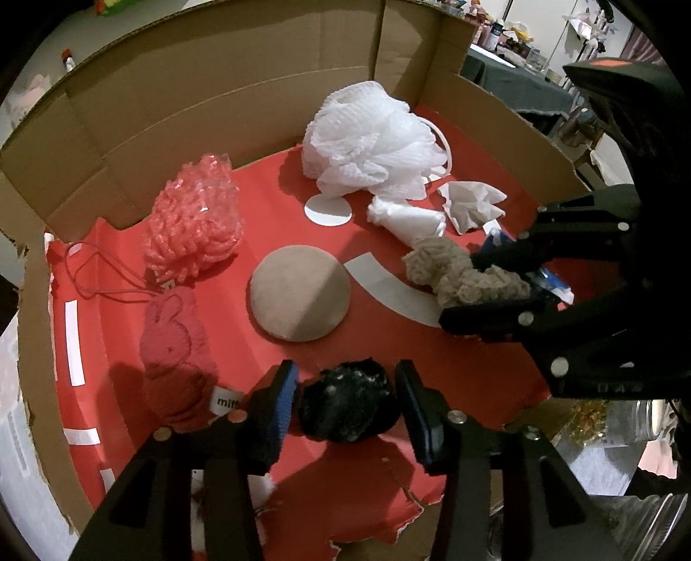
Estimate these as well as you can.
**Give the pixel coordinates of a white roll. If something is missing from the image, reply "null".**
(406,218)

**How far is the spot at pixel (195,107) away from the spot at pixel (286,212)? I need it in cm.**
10.0 centimetres

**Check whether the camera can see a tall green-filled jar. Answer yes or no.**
no

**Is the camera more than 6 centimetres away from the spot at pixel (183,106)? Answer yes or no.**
yes

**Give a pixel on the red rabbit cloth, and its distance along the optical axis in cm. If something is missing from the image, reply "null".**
(173,345), 9.7 centimetres

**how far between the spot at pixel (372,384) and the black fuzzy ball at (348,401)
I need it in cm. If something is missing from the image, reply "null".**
1.3 centimetres

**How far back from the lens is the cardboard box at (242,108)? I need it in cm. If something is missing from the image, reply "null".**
13.7 centimetres

